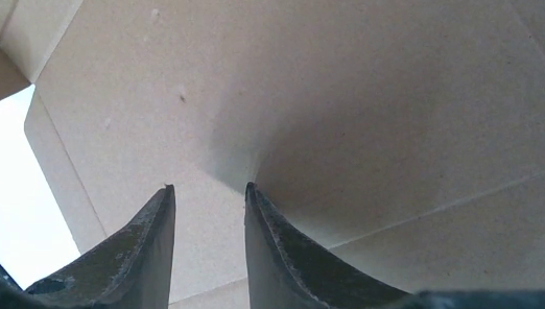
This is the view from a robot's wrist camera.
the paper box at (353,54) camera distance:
12.1 centimeters
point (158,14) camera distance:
15.7 centimeters
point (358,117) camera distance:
12.5 centimeters
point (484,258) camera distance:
11.7 centimeters
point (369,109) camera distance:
12.2 centimeters
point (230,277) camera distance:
17.9 centimeters
